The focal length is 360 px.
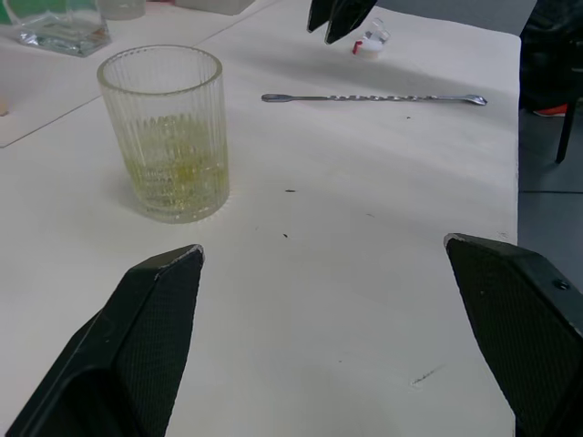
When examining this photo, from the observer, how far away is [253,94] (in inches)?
14.86

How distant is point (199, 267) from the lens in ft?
0.334

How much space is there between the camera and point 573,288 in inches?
2.58

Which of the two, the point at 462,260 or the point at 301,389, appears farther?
the point at 301,389

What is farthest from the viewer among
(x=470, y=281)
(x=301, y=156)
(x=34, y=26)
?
(x=34, y=26)

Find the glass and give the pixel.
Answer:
[174, 131]

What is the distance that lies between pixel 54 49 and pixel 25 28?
0.105ft

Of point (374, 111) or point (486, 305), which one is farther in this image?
point (374, 111)

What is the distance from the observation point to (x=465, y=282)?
94 millimetres

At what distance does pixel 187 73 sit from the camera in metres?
0.234

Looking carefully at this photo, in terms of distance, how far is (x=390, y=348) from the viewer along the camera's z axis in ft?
0.615

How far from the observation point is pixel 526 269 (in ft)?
0.235

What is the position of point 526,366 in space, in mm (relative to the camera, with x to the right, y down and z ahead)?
(46, 29, 69)

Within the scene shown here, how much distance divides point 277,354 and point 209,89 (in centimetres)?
15.1

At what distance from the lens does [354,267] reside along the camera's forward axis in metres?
0.225

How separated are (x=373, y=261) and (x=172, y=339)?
0.171 meters

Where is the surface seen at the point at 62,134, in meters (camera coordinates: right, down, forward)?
(-0.198, -0.073, 0.311)

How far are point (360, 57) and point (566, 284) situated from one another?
45.2 cm
